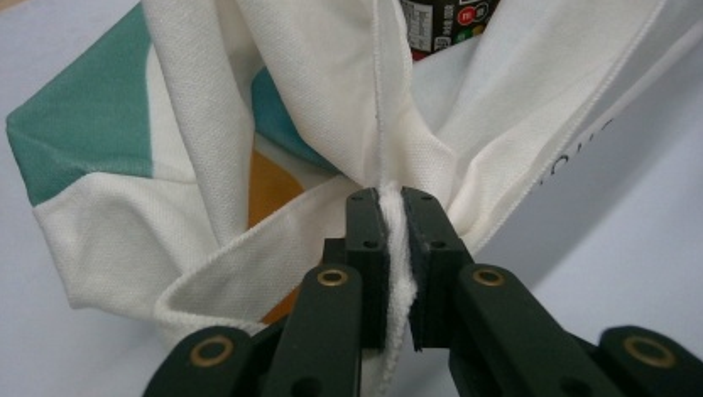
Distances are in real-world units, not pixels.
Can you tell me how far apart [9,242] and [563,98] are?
0.878 feet

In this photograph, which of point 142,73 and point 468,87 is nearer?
point 142,73

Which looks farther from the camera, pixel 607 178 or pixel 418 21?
pixel 418 21

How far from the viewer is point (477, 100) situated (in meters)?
0.149

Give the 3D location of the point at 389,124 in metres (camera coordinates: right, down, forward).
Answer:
(0.013, -0.025, 0.122)

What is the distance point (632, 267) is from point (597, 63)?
9.0 centimetres

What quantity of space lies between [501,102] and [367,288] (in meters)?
0.108

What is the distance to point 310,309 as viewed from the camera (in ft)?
0.209

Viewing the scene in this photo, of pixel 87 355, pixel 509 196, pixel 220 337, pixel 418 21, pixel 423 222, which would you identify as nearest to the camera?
pixel 220 337

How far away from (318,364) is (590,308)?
0.120 meters

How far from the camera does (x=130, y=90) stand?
0.119 metres

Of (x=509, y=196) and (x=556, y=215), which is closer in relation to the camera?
(x=509, y=196)

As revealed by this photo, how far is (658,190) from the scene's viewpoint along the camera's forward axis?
151mm

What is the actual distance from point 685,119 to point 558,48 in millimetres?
70

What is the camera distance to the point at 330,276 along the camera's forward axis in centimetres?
7.5

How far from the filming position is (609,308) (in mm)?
130

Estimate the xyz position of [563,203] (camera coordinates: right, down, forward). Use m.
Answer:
(0.089, 0.002, 0.153)

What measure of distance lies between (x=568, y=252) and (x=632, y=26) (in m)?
0.109

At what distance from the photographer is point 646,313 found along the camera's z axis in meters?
0.128

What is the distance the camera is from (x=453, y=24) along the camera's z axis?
18.8 centimetres

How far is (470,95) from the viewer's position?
0.151 meters

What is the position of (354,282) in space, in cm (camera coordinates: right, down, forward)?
(0.0, 1.6, 7.1)

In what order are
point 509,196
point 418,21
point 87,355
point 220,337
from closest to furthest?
point 220,337
point 509,196
point 87,355
point 418,21
